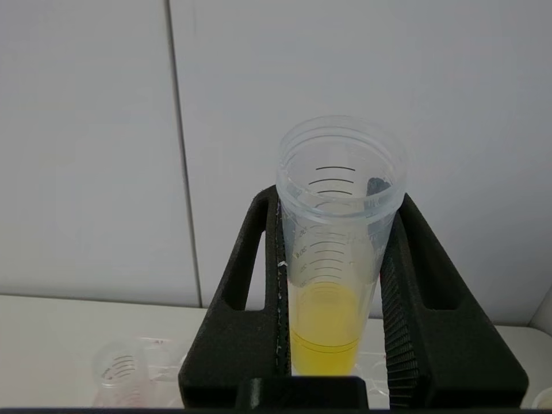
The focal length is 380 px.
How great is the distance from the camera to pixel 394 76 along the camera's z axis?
0.292 metres

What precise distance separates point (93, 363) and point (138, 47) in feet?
0.946

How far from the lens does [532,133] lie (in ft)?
1.015

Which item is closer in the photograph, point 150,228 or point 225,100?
point 225,100

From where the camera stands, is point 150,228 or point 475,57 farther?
point 150,228

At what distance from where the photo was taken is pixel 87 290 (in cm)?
43.7

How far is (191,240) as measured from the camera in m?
0.394

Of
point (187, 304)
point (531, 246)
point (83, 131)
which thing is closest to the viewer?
point (83, 131)

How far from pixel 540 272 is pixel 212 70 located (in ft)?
1.289

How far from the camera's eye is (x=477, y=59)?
0.280 m

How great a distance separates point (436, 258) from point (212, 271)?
0.345 metres

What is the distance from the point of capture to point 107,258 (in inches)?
16.16

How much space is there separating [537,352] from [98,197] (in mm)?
480

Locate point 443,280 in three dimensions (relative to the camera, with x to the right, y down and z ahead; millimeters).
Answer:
(41, 18, 89)

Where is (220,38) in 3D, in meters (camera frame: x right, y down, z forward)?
(-0.041, -0.125, 0.283)

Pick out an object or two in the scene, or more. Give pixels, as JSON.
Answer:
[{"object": "clear test tube", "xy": [330, 322]}]

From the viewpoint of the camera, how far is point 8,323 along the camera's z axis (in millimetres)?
401

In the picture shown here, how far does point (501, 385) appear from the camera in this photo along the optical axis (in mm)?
62
